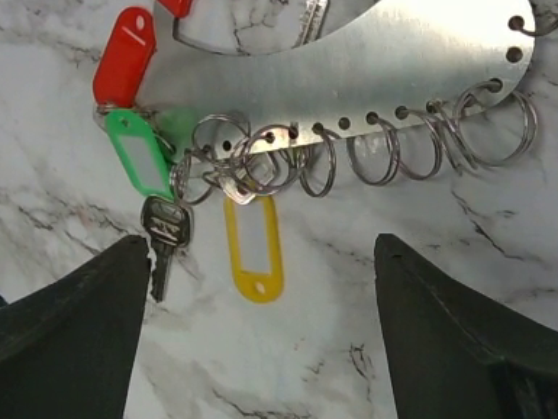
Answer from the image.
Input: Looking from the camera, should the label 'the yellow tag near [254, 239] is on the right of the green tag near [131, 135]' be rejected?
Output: No
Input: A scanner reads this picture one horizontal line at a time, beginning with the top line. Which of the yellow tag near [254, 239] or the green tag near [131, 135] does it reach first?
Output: The green tag
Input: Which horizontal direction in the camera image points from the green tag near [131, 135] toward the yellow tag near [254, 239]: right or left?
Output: Right
